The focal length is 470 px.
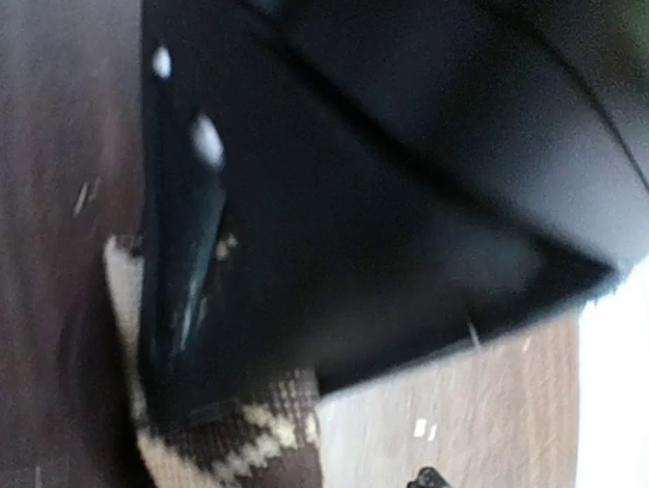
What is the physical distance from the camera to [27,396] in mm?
85

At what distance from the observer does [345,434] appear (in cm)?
13.1

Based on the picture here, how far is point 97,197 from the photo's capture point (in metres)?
0.098

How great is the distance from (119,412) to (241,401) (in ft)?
0.146

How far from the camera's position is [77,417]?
0.091 metres

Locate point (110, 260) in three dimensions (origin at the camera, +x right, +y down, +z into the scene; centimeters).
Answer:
(-4.8, 0.4, 9.9)

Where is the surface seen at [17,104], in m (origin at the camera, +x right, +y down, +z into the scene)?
(-0.069, -0.032, 0.088)

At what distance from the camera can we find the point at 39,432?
0.280ft

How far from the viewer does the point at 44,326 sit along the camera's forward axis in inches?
3.50

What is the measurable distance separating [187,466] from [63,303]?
0.152 feet

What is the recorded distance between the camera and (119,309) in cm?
9.8

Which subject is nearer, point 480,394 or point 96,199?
point 96,199

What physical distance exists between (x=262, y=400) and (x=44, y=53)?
0.092 meters

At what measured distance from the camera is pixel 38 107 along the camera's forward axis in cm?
9.1

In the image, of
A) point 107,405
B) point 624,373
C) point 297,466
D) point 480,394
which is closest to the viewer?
point 297,466

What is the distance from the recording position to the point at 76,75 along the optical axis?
9.6 cm

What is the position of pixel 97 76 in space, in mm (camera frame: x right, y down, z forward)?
(-54, -40, 99)

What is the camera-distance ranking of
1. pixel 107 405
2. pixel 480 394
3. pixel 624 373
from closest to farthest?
pixel 107 405 → pixel 480 394 → pixel 624 373

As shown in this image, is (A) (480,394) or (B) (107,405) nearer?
(B) (107,405)

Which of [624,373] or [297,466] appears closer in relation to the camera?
[297,466]

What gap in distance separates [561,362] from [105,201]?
0.685 feet
